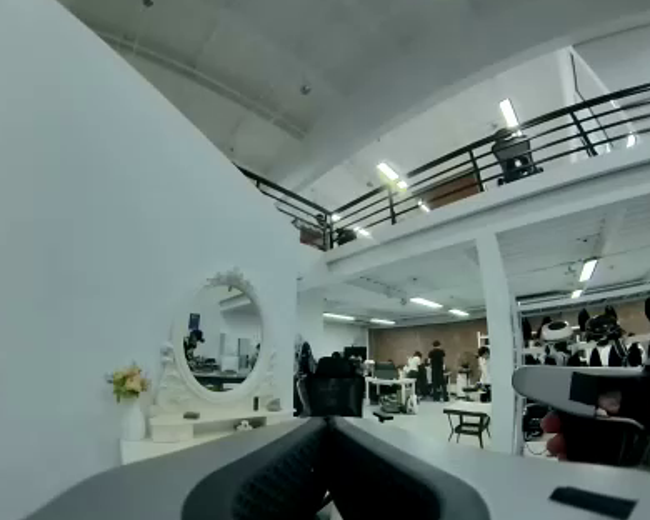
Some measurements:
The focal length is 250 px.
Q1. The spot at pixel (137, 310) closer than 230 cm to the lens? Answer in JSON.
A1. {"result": true}

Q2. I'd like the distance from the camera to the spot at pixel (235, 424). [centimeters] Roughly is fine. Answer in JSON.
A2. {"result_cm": 111}

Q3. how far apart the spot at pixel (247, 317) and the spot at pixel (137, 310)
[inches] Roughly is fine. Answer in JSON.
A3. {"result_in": 24}

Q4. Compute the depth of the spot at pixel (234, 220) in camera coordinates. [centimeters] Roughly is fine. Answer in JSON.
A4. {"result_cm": 153}

